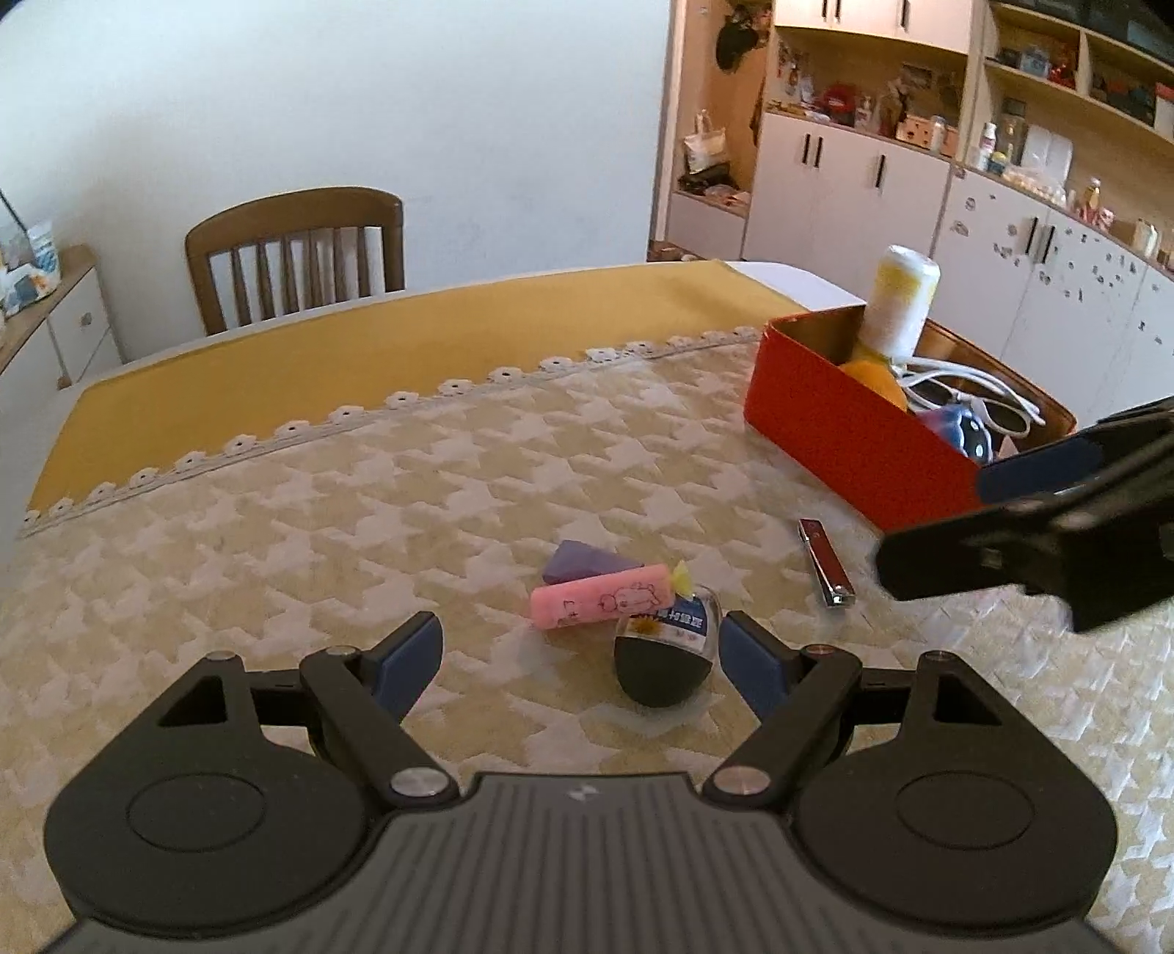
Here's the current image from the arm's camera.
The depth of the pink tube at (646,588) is 19 centimetres.
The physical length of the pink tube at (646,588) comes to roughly 5 centimetres.
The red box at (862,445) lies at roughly 26 centimetres from the camera.
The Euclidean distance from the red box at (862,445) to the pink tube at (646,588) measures 15 centimetres.
